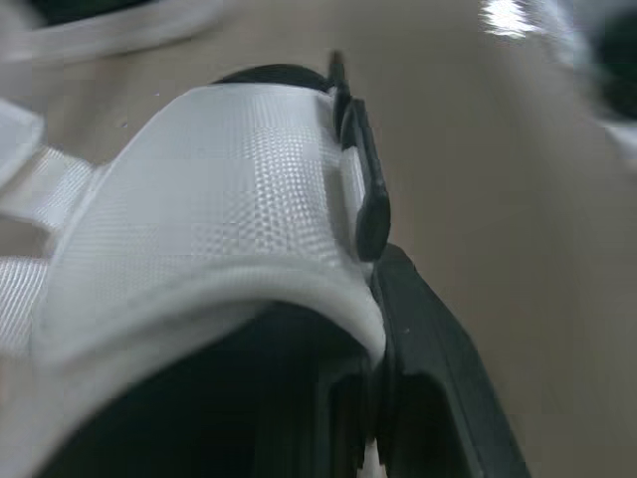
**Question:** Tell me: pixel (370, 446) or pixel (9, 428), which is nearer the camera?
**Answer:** pixel (370, 446)

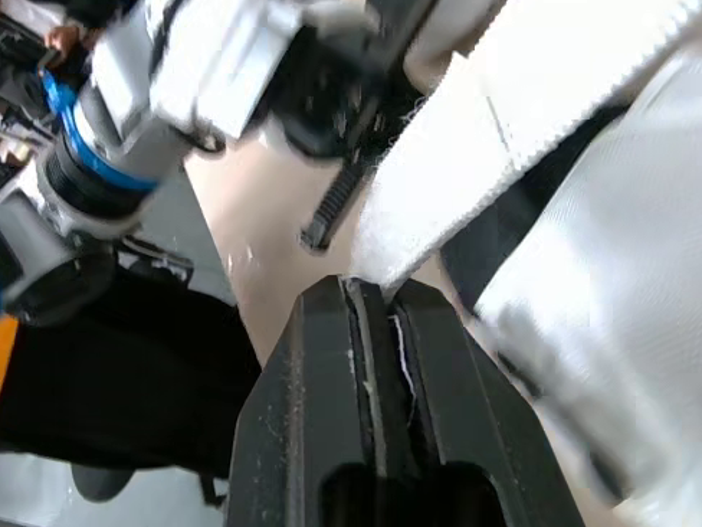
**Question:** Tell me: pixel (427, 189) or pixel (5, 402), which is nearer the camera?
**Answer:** pixel (427, 189)

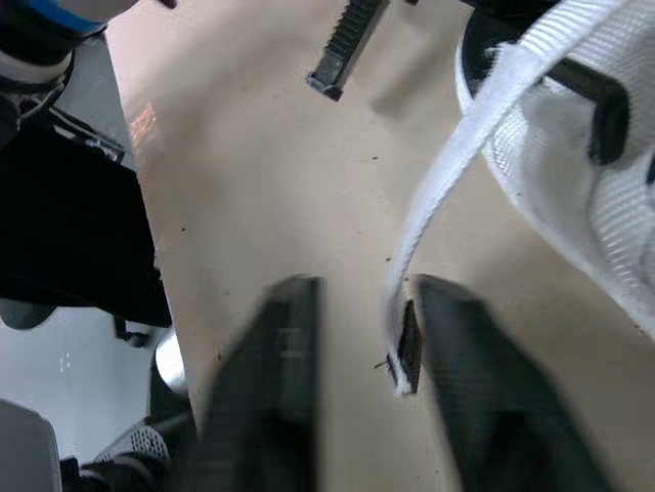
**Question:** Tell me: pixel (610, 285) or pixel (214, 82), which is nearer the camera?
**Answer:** pixel (610, 285)

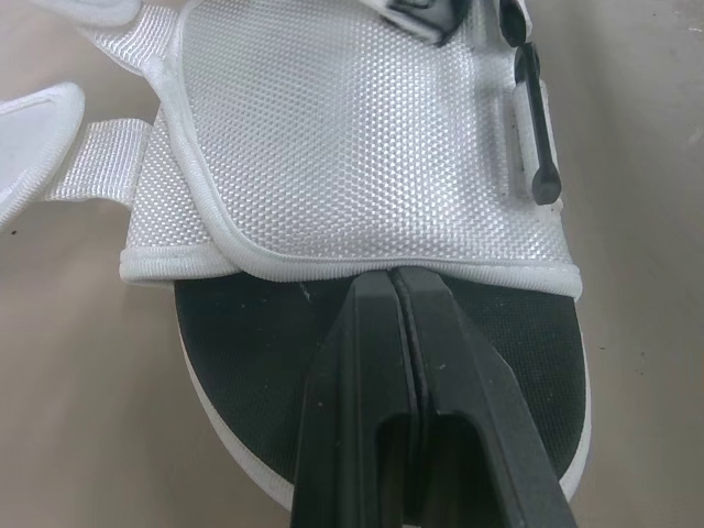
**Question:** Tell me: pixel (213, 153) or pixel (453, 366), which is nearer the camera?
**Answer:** pixel (453, 366)

